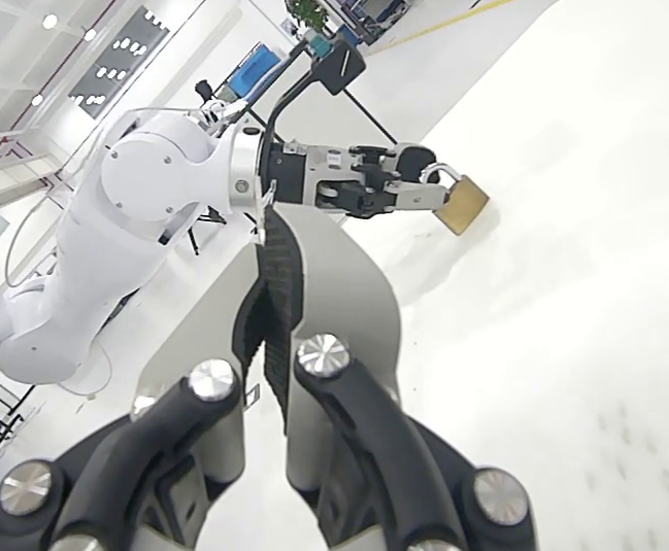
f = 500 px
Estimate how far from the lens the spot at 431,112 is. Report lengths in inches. It's roughly 117.4in from the lens.
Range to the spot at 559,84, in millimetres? Depth: 512mm.
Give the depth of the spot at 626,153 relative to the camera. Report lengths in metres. Maybe 0.365m.
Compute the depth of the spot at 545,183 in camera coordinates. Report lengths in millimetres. Around 416mm.
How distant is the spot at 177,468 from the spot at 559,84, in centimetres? ~54.8cm
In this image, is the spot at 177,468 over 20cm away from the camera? No
